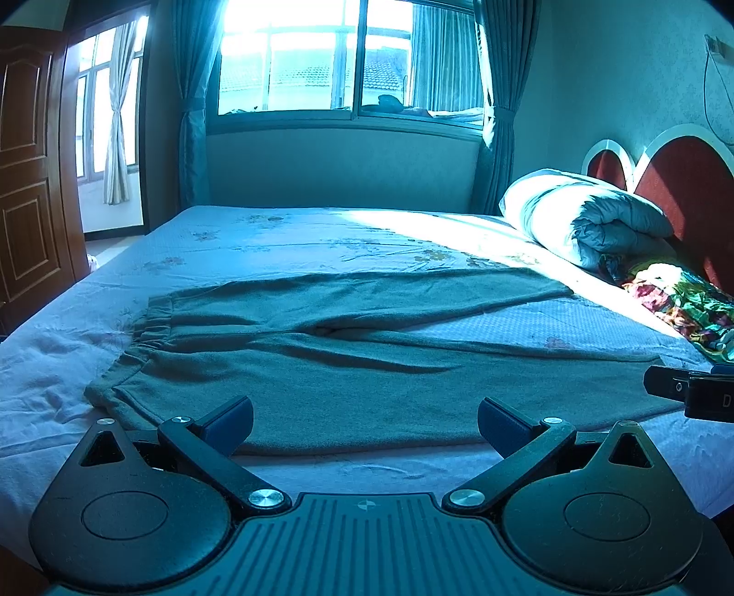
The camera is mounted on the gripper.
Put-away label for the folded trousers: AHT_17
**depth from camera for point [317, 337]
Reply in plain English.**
47.1 centimeters.

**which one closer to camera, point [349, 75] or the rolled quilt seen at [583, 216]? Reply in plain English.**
That's the rolled quilt seen at [583, 216].

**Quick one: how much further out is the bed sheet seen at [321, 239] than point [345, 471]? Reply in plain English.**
It's 66.3 centimeters deeper.

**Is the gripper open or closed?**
The gripper is open.

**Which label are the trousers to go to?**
AHT_17

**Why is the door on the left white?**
It isn't white; it's brown.

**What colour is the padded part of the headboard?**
Dark red.

